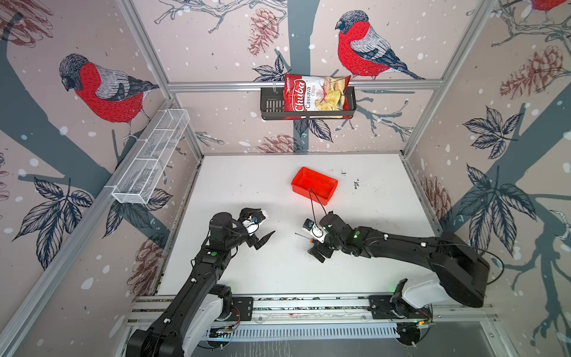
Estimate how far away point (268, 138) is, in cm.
120.6
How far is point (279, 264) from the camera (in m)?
0.85
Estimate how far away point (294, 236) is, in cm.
92.8
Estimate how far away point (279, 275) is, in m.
0.84
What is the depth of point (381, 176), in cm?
113.5
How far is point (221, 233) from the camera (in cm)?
61.5
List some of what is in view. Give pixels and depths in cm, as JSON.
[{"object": "white wire mesh shelf", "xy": [158, 147], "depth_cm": 82.9}, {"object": "red cassava chips bag", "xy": [302, 92], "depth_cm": 89.0}]
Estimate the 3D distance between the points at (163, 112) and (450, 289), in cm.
108.6
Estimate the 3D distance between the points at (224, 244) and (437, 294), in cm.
56.4
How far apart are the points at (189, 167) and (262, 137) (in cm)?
43.4
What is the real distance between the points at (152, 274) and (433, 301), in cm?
96.7
